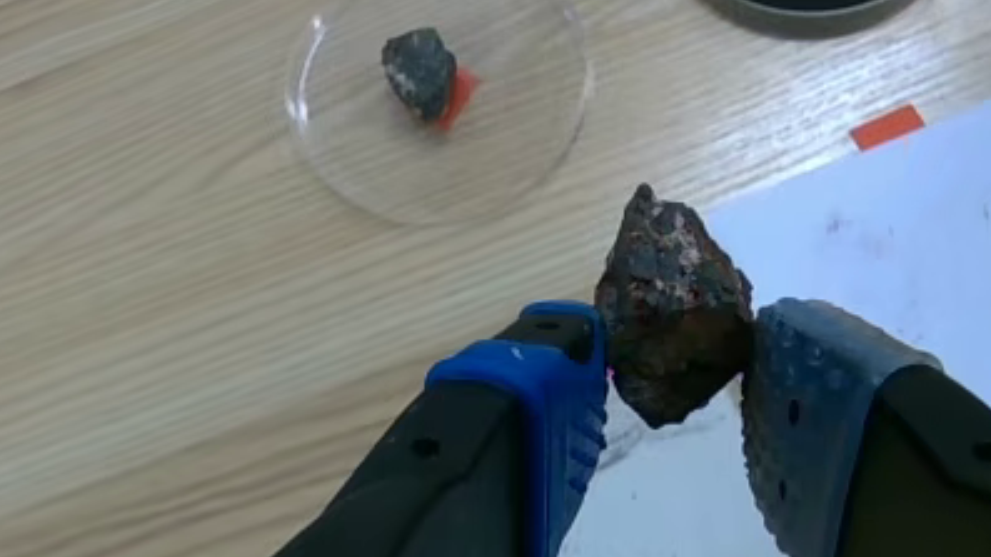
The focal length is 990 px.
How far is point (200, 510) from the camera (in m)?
0.270
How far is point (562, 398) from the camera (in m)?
0.119
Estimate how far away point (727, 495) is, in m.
0.243
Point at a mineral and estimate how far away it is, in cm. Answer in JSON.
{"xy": [677, 308], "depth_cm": 13.0}
